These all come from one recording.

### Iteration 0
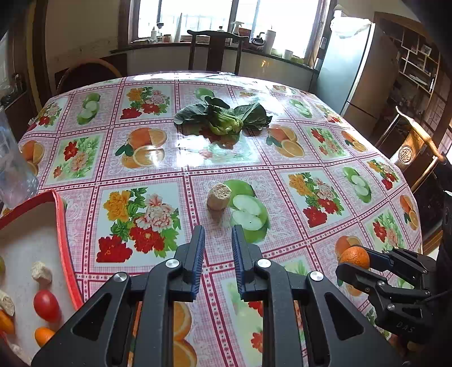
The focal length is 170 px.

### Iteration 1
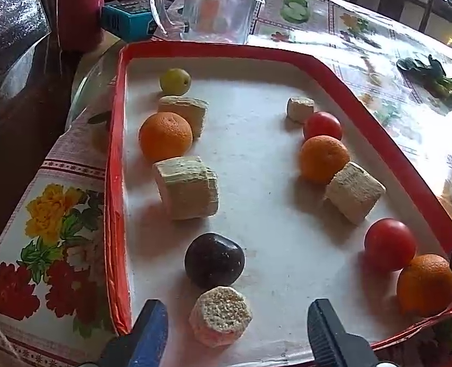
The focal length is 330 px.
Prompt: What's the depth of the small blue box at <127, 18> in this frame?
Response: approx. 362 millimetres

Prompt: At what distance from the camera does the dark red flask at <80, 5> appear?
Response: approx. 378 millimetres

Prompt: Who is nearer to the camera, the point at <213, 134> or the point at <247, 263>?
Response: the point at <247, 263>

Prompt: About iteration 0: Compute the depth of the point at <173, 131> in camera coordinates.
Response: approx. 271 millimetres

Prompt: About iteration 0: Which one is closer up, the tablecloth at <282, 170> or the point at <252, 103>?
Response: the tablecloth at <282, 170>

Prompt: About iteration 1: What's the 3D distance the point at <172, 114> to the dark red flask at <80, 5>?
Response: approx. 308 millimetres

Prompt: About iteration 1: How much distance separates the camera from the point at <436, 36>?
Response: approx. 1377 millimetres

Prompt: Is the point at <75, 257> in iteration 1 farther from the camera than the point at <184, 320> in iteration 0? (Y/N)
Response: Y

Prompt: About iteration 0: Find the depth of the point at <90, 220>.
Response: approx. 158 millimetres

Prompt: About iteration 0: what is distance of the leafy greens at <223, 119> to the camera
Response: approx. 265 millimetres

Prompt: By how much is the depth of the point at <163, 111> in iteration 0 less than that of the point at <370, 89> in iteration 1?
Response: 92 millimetres

